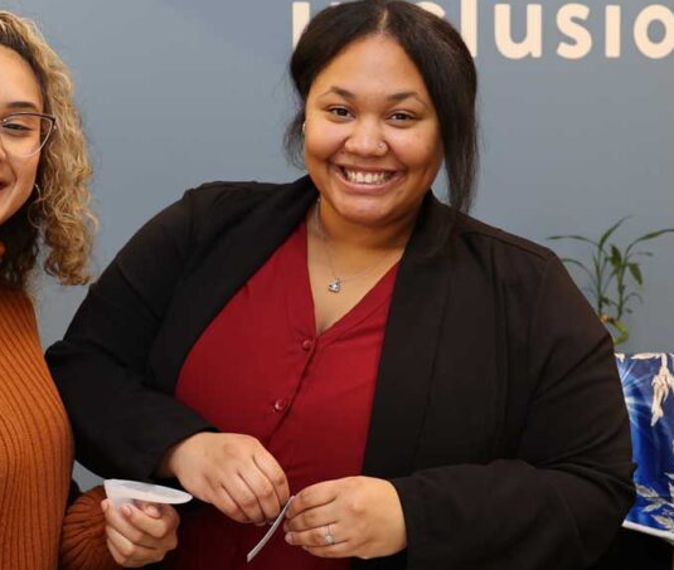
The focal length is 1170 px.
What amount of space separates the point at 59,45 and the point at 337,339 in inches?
70.5

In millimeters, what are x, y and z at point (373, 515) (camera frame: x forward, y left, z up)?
(1428, -43, -277)

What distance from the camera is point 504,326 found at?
1626mm

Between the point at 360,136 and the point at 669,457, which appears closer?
the point at 360,136

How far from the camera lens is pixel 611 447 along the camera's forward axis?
5.32 feet

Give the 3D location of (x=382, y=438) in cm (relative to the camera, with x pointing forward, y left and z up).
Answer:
(156, -6, -20)

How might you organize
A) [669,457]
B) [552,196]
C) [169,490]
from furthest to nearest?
[552,196]
[669,457]
[169,490]

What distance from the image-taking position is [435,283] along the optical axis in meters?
1.64

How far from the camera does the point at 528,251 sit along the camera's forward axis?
5.56 feet

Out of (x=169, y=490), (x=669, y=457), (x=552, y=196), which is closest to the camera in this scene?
(x=169, y=490)

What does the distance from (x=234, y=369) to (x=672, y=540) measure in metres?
1.58

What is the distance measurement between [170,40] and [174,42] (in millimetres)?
11

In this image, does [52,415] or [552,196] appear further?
[552,196]

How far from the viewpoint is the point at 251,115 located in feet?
10.8

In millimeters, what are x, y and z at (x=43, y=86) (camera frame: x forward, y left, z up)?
(1500, 383, 259)

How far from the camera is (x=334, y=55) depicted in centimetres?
163

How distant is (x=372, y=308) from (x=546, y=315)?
0.78 ft

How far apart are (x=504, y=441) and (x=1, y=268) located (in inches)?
28.8

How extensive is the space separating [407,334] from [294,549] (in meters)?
0.33

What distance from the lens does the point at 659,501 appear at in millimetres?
2881

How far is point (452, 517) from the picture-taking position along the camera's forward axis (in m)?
1.46

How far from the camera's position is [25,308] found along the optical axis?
159cm

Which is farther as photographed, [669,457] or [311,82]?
[669,457]
